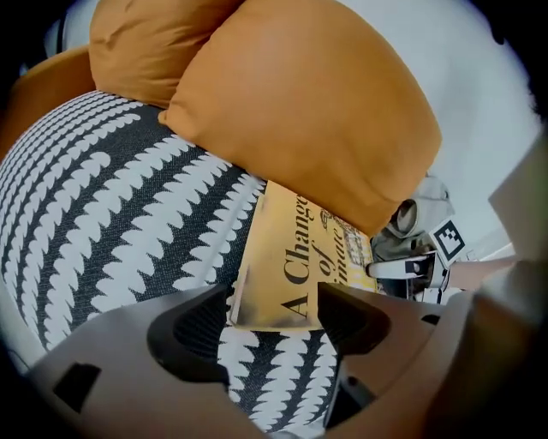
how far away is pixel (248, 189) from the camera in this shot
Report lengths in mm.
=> Pixel (248, 189) sits about 186 mm away.
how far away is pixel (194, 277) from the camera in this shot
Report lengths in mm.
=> Pixel (194, 277) sits about 104 mm away.
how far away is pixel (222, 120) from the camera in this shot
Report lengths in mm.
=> Pixel (222, 120) sits about 135 mm away.
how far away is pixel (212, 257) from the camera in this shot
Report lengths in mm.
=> Pixel (212, 257) sits about 122 mm away.
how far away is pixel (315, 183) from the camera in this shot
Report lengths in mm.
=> Pixel (315, 183) sits about 185 mm away.
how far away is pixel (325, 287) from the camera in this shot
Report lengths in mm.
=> Pixel (325, 287) sits about 77 mm away.
